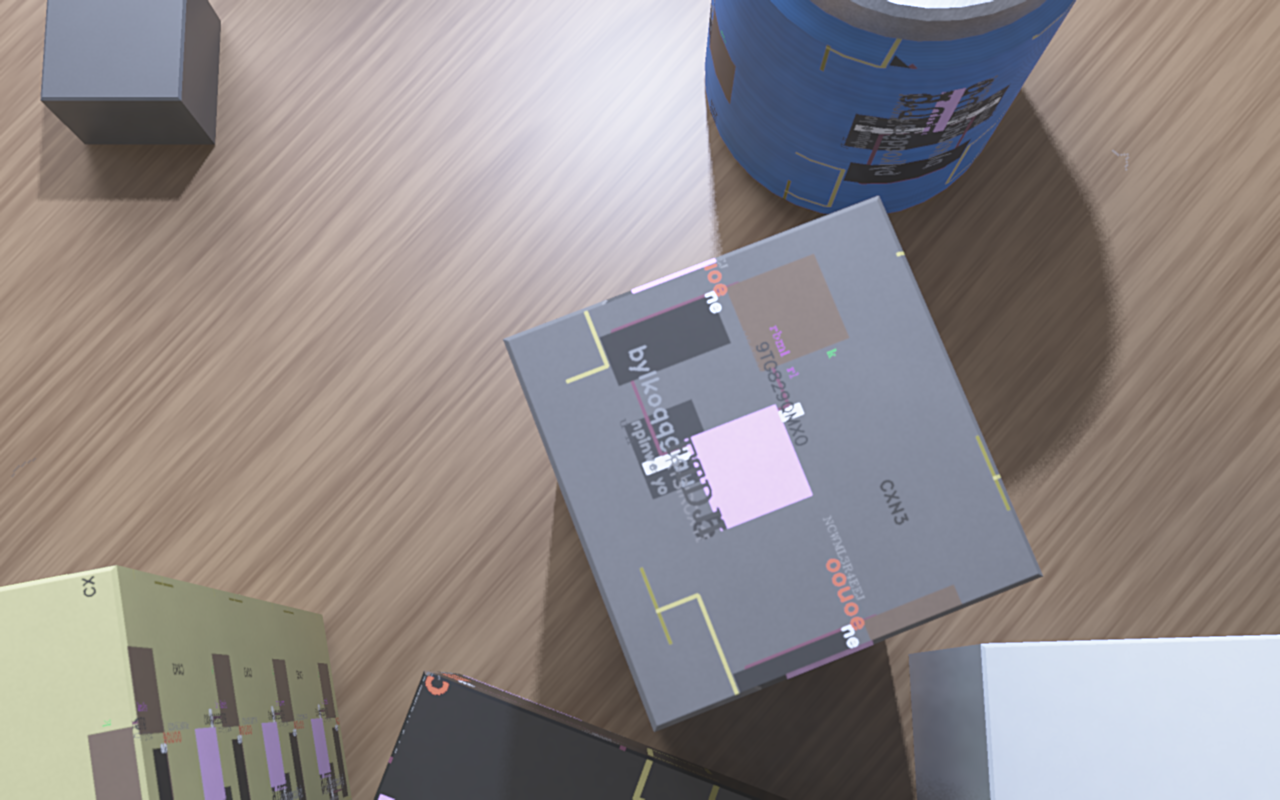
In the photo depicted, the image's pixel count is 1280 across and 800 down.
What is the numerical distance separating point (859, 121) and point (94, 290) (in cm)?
22.6

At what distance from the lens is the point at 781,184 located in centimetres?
46.3

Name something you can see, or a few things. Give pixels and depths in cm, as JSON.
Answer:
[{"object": "block", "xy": [133, 70], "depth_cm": 44.7}]

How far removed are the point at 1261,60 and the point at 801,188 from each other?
0.15m

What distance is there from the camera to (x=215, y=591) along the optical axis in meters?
0.34

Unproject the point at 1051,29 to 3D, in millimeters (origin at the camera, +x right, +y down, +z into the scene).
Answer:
(92, -83, 370)

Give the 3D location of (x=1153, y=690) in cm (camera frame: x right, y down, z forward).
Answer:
(11.0, 6.2, 35.7)

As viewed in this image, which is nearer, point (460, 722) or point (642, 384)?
point (642, 384)

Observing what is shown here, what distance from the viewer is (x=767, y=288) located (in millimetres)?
282

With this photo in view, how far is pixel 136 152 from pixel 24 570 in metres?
0.12

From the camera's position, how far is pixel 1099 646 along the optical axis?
1.176 feet

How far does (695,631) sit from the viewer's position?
0.27 metres

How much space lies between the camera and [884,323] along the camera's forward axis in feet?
0.92

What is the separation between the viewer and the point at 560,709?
0.46m

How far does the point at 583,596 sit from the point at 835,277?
0.20 meters

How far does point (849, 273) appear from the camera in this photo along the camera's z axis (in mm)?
283

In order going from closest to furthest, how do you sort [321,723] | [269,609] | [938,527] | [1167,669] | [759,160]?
[938,527] → [1167,669] → [269,609] → [321,723] → [759,160]

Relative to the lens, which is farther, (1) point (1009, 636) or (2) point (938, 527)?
(1) point (1009, 636)
